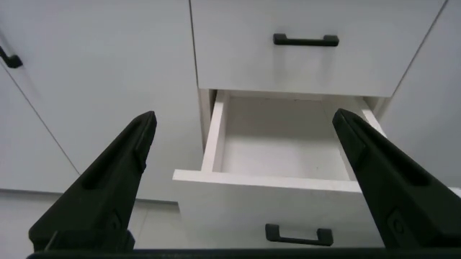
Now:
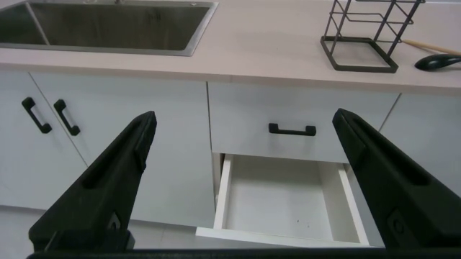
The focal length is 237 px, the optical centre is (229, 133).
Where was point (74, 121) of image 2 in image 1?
[12, 48]
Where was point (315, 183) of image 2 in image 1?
[329, 138]
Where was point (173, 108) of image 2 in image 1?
[143, 14]
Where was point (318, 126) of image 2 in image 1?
[342, 35]
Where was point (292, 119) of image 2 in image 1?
[305, 27]
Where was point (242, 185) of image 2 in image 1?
[238, 142]
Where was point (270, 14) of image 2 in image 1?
out of view
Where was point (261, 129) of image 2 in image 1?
[263, 45]
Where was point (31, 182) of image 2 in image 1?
out of view
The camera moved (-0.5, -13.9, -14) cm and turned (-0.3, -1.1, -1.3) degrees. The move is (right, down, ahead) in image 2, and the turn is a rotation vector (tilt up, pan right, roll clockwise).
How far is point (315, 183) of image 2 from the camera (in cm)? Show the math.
Same point in image 1: (329, 138)
Lens distortion: small
Without the rotation = (329, 138) rotated by (0.3, 1.1, 1.3) degrees = (334, 139)
Shift in y = 139 - 183 = -44 px
Pixels from centre = 139 - 133 = 6 px
Depth = (focal length · move down - pixels from centre · move ahead) / shift = (237 · (-13.9) - 6 · (-14)) / (-44) = (-3294.3 - (-84)) / (-44) = -3210.3 / (-44) = 73.0 cm
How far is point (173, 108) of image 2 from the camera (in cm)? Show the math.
Same point in image 1: (143, 14)
Lens distortion: small
Without the rotation = (143, 14) rotated by (0.3, 1.1, 1.3) degrees = (151, 11)
Shift in y = 11 - 108 = -97 px
Pixels from centre = 11 - 133 = -122 px
Depth = (focal length · move down - pixels from centre · move ahead) / shift = (237 · (-13.9) - (-122) · (-14)) / (-97) = (-3294.3 - 1708) / (-97) = -5002.3 / (-97) = 51.6 cm
